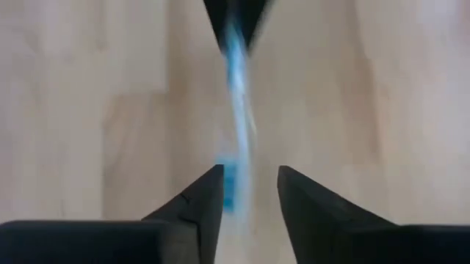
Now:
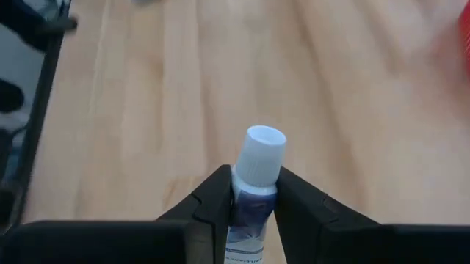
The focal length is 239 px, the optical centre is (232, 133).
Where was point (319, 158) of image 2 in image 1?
[325, 89]
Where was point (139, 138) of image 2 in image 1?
[68, 43]
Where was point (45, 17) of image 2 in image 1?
out of view
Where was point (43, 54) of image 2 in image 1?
out of view
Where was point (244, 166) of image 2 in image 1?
moved
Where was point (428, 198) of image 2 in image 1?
[461, 150]
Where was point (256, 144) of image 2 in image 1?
moved
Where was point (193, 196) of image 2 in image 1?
on the gripper
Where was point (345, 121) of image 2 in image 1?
[367, 39]
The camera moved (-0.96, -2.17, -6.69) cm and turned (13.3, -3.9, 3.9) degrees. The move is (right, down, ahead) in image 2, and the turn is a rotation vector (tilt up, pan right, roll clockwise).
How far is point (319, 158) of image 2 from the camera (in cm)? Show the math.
In image 1: (325, 89)
Lens distortion: small
Without the rotation = (325, 89) rotated by (-13.3, 3.9, -3.9) degrees = (341, 138)
Shift in x = 341 - 319 = 22 px
Pixels from centre = 341 - 232 = 109 px
Depth = (focal length * move right - pixels from centre * move ahead) / shift = (239 * (-0.96) - 109 * (-6.69)) / 22 = (-229.44 - (-729.21)) / 22 = 499.77 / 22 = 22.7 cm
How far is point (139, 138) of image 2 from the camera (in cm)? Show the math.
In image 1: (68, 43)
Lens distortion: small
Without the rotation = (68, 43) rotated by (-13.3, 3.9, -3.9) degrees = (95, 114)
Shift in x = 95 - 139 = -44 px
Pixels from centre = 95 - 232 = -137 px
Depth = (focal length * move right - pixels from centre * move ahead) / shift = (239 * (-0.96) - (-137) * (-6.69)) / (-44) = (-229.44 - 916.53) / (-44) = -1145.97 / (-44) = 26.0 cm
